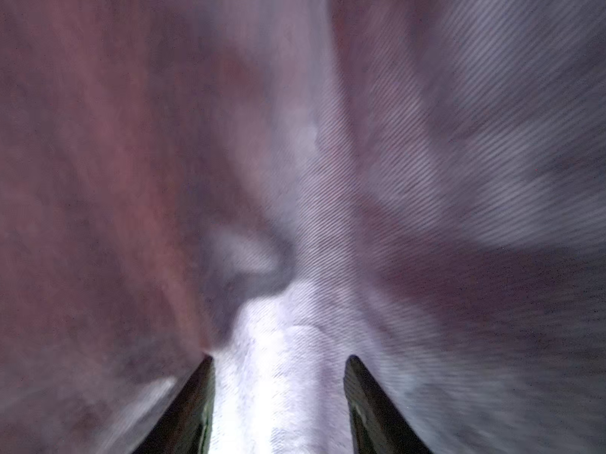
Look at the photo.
**Question:** What's the depth of pixel (390,392) in this frame, in millimeters? Number only.
**Answer:** 120

**Question:** Could you estimate how far pixel (214,347) is from the camera, in millimeters? Number only.
**Answer:** 95

**Question:** What's the distance from my viewpoint to pixel (164,406), in millimeters? Number only.
**Answer:** 83

**Question:** How far does pixel (395,428) lie from the point of view of this shot, in millimeters? Number only.
**Answer:** 65

**Question:** Tell me which of pixel (230,370) and pixel (163,385) is more distant from the lens.
**Answer:** pixel (230,370)

**Question:** How far back from the lens is pixel (378,389), in millimeters? Number only.
**Answer:** 78

**Question:** Estimate the distance that separates pixel (378,389) and pixel (390,392). In millimeters, please. Number only.
**Answer:** 52

